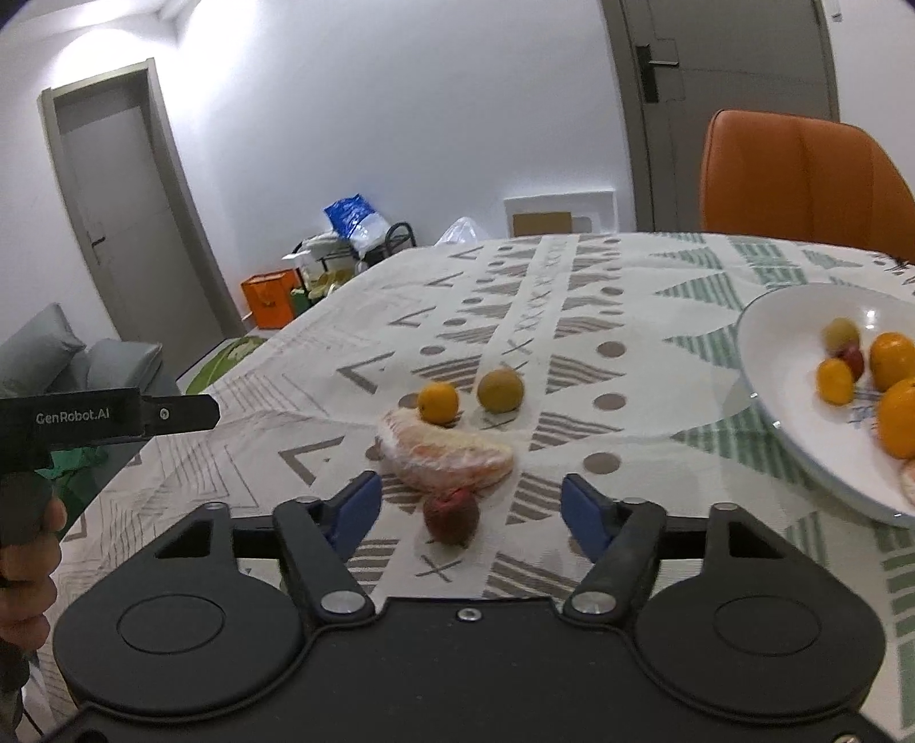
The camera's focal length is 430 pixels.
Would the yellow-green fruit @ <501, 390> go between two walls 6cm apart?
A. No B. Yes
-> B.
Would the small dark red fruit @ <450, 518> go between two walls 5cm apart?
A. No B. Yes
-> B.
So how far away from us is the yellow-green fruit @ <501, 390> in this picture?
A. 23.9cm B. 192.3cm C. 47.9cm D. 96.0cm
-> A.
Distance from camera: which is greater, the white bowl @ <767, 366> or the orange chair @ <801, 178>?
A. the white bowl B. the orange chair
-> B.
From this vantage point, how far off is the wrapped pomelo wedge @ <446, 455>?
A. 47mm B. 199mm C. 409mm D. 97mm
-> B.
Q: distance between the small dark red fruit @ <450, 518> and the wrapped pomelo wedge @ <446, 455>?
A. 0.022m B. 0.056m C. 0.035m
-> C.
